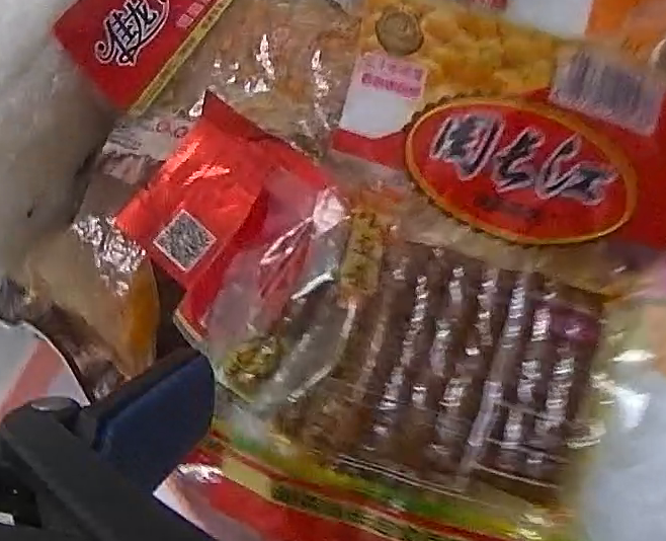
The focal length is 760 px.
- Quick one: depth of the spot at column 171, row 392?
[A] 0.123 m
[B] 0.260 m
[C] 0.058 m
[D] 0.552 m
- A
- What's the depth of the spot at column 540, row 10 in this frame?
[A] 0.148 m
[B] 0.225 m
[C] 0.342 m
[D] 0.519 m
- B
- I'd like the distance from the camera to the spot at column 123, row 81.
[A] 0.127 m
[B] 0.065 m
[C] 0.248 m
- C
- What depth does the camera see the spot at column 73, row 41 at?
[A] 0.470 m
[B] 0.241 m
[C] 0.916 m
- B
